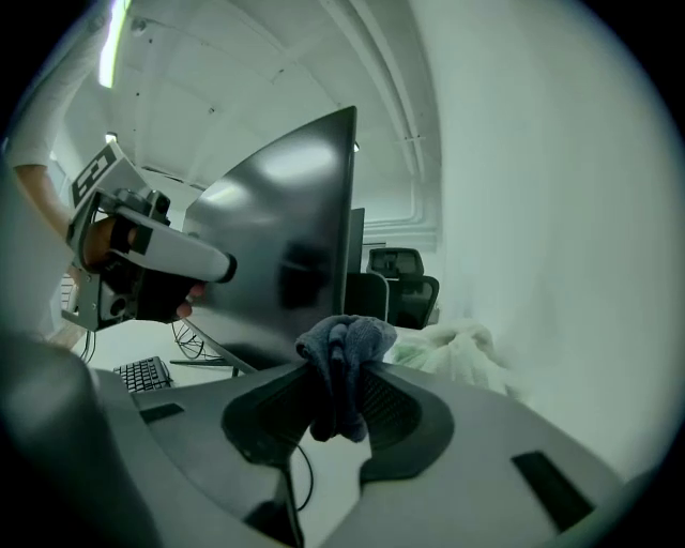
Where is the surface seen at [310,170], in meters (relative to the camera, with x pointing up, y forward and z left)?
(0.118, 0.156, 0.035)

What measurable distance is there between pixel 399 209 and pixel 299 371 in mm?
3224

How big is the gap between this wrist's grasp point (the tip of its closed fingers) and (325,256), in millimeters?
81

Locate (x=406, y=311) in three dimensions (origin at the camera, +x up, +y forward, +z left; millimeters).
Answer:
(-215, 983, -405)

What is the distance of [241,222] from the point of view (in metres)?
0.200

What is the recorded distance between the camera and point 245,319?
0.180 m

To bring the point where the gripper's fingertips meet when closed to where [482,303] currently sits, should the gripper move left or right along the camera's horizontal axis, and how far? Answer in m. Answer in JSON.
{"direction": "right", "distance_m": 0.498}

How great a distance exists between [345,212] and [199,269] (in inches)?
5.12

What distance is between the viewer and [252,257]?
0.597 feet

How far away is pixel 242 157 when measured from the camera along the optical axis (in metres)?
2.660

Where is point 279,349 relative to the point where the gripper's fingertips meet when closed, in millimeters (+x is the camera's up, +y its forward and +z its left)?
(-21, 48, 58)

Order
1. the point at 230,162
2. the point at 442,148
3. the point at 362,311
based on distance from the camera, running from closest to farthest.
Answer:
the point at 362,311 < the point at 442,148 < the point at 230,162

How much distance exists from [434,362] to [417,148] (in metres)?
2.621

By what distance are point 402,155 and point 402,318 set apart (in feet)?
9.581

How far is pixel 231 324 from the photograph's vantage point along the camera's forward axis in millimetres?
194

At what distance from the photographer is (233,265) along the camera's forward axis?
4.62 inches

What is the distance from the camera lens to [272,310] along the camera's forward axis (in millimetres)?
162

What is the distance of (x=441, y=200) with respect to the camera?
246.1 centimetres

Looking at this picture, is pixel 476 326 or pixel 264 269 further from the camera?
pixel 476 326

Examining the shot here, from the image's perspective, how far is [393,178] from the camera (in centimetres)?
282.1

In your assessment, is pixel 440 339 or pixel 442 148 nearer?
pixel 440 339

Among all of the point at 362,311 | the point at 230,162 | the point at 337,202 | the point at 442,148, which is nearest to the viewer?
the point at 337,202

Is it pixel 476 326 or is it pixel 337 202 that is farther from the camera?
pixel 476 326

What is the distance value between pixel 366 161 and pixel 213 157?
3.290 metres

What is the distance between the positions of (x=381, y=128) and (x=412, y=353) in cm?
299.0

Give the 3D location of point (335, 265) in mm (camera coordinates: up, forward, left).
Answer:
(10, 137, 6)

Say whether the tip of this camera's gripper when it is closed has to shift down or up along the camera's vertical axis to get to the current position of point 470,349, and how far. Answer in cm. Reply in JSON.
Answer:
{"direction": "down", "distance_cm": 5.4}
